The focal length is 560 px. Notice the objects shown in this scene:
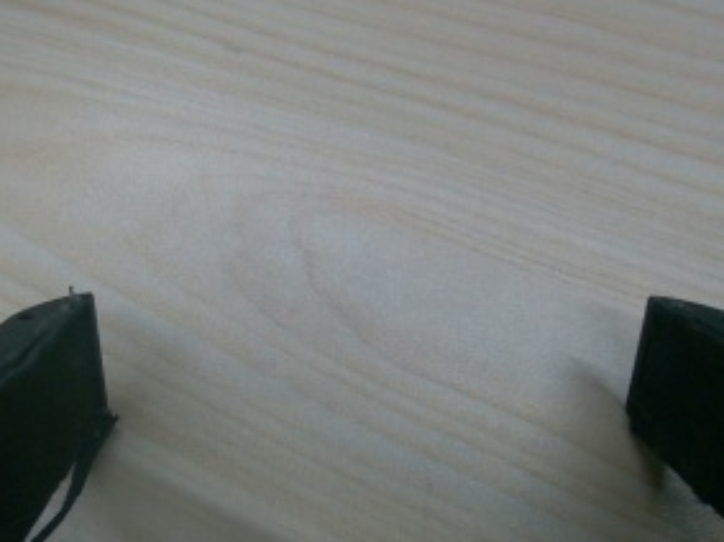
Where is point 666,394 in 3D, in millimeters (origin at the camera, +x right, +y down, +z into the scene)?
(43, 17, 82)

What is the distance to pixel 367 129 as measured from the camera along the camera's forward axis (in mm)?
128

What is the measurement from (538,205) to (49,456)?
101 mm

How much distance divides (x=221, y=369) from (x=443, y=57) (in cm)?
9.4

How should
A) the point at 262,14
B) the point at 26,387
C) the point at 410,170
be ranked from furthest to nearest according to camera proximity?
the point at 262,14
the point at 410,170
the point at 26,387

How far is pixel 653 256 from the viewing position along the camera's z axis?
0.382ft

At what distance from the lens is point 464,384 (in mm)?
101

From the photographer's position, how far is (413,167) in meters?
0.123

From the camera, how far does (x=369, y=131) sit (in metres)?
0.128

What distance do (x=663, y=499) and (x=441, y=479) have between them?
1.42 inches

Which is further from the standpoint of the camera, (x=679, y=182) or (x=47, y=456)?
(x=679, y=182)

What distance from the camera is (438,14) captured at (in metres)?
0.148

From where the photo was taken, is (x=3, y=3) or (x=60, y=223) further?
(x=3, y=3)

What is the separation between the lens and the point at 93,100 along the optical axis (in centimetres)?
12.7

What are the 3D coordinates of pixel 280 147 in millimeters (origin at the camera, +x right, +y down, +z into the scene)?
(-19, -28, 124)

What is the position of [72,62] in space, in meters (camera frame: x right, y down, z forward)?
(-0.072, -0.052, 0.133)

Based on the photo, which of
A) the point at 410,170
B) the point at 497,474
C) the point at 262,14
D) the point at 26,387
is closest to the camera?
the point at 26,387

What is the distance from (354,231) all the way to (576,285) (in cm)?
4.5

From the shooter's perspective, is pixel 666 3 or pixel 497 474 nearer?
pixel 497 474

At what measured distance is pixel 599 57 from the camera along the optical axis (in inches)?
5.64

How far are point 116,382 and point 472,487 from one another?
0.064m

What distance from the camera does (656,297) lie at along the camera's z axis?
3.28 inches

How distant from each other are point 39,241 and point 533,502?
0.344 ft
